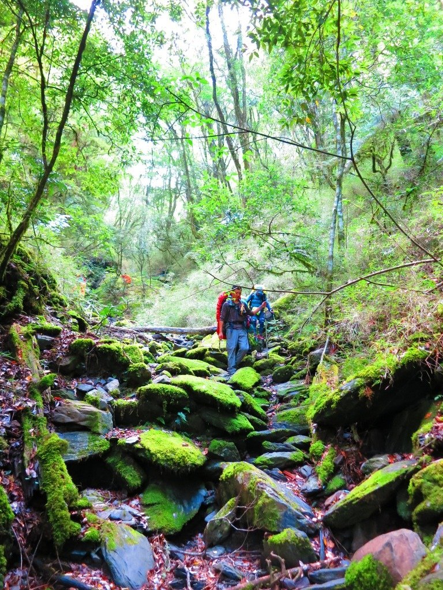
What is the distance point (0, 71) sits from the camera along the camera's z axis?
7.03m

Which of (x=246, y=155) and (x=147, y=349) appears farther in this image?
(x=147, y=349)

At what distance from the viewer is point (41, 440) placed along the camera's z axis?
425 centimetres

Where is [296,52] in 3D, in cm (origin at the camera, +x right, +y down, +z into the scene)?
(81, -259, 371)

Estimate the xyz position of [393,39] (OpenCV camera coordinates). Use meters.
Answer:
(4.62, -6.86, 9.30)

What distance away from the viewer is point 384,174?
1187 cm

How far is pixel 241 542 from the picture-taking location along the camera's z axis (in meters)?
4.23

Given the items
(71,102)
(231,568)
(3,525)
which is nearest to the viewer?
(3,525)

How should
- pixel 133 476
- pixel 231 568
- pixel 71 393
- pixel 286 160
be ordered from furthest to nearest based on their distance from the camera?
pixel 286 160 → pixel 71 393 → pixel 133 476 → pixel 231 568

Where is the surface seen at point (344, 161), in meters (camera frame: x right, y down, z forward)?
(3.32, -3.61, 9.38)

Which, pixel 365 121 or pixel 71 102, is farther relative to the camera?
pixel 365 121

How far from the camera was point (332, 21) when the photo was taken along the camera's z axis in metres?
3.68

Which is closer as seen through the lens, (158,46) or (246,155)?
(246,155)

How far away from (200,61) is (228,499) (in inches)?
857

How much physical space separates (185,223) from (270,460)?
21622mm

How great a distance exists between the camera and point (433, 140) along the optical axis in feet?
36.0

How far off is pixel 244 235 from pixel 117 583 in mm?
8775

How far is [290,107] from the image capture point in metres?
4.91

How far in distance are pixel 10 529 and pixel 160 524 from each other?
1773 millimetres

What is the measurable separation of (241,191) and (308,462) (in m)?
8.70

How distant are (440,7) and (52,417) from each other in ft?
49.4

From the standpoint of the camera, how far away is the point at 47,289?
8336 millimetres

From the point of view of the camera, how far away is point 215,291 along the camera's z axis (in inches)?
634
